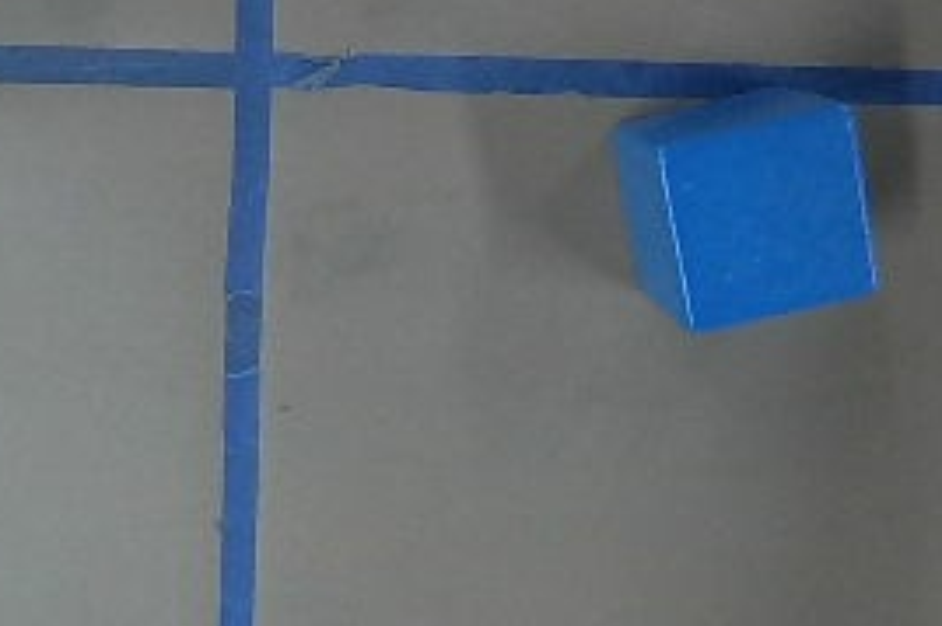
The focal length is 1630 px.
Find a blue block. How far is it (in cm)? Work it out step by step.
Location: (747, 187)
Opposite edges: (630, 233), (863, 182)
Apparent size = sqrt((863 - 630)^2 + (233 - 182)^2) = 239 px
Physical size ≈ 6.0 cm
Distance = focal length * physical size / apparent size = 1630 * 6.0 / 239 = 40.9 cm
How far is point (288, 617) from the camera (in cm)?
47.1
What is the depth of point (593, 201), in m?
0.45
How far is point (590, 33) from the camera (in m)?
0.44
